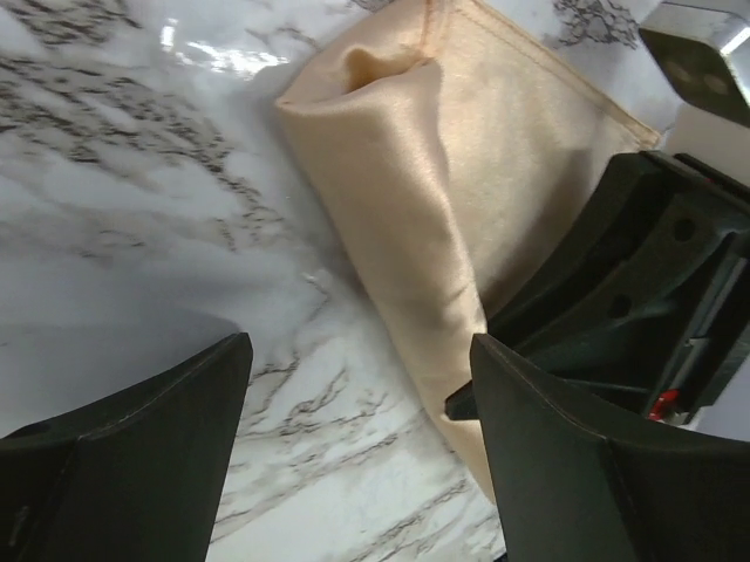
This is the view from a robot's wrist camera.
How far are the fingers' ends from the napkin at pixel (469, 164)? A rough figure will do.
Around 9 cm
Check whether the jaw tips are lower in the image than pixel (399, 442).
No
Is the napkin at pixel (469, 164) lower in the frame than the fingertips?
No
